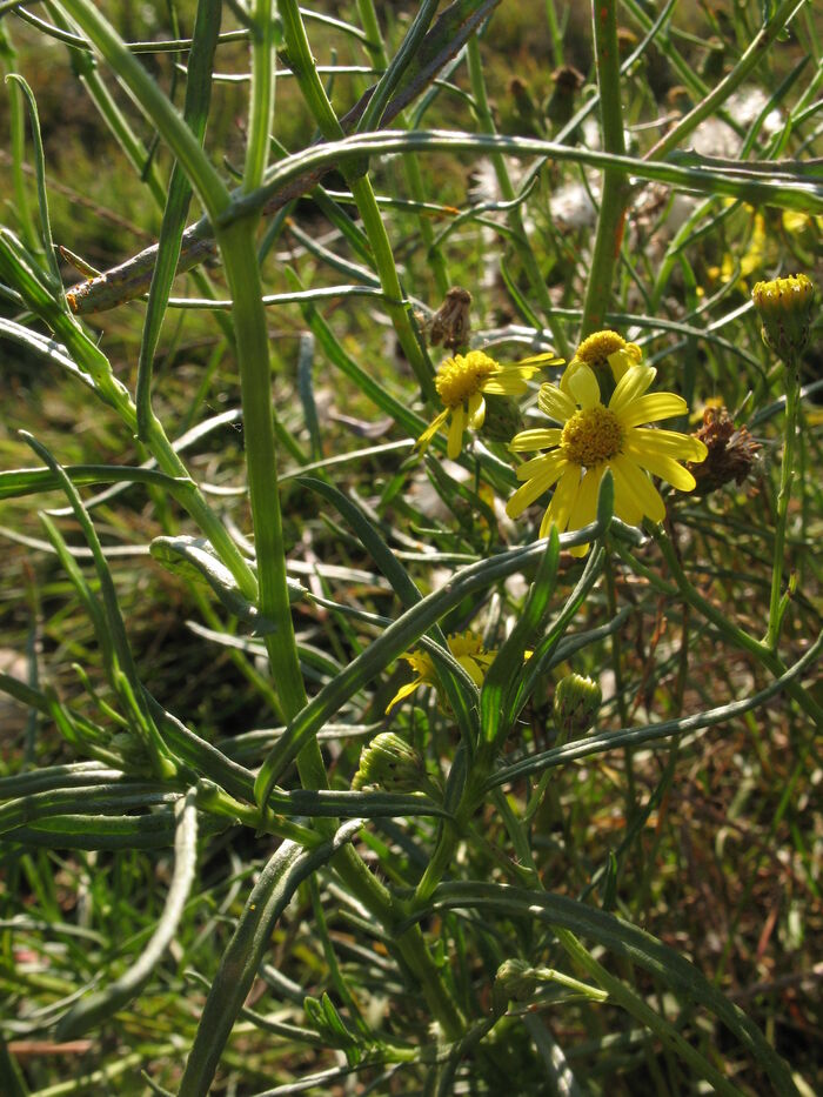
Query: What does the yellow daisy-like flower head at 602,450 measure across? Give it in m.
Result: 0.022
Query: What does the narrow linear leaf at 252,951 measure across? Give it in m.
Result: 0.004
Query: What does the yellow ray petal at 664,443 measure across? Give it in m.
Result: 0.003
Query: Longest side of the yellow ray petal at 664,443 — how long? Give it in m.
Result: 0.011
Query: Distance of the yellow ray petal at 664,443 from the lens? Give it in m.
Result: 0.194
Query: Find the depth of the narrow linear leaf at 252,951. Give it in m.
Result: 0.164
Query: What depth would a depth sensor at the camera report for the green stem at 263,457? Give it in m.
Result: 0.160
